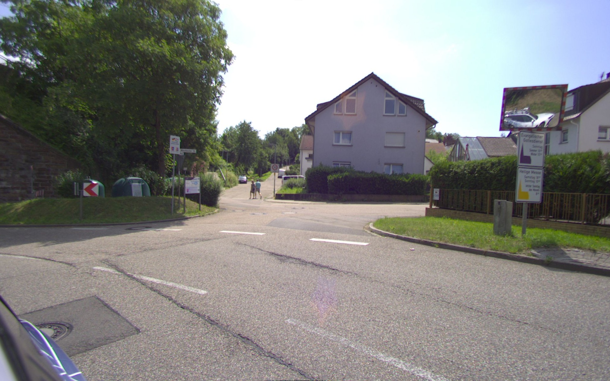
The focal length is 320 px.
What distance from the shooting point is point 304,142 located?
62.3m

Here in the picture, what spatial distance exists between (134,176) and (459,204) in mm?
19292

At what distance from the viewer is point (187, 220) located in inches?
533

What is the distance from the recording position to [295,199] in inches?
1026

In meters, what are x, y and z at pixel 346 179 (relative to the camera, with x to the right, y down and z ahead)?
(3.57, -0.74, 24.50)

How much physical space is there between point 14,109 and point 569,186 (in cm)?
2564

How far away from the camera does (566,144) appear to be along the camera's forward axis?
2697cm

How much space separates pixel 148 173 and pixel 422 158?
2261cm

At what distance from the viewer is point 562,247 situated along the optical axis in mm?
6164

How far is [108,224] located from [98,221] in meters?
0.59

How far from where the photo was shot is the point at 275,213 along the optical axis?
16208 millimetres

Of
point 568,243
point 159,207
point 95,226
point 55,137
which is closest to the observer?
point 568,243

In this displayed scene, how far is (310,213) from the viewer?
1557cm

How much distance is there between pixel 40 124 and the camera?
18019 millimetres

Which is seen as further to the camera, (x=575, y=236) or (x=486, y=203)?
(x=486, y=203)

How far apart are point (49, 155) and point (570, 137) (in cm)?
3783

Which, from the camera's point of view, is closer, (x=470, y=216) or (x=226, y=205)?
(x=470, y=216)

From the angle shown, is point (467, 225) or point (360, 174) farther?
point (360, 174)

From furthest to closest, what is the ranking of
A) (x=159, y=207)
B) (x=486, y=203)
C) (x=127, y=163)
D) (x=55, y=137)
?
1. (x=127, y=163)
2. (x=55, y=137)
3. (x=159, y=207)
4. (x=486, y=203)

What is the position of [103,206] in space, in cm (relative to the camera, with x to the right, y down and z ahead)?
(-818, 67, 1319)

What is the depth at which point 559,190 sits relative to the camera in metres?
8.36

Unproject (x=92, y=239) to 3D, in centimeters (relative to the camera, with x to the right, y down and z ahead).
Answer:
(-592, 139, 903)

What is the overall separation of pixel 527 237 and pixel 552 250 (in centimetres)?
64
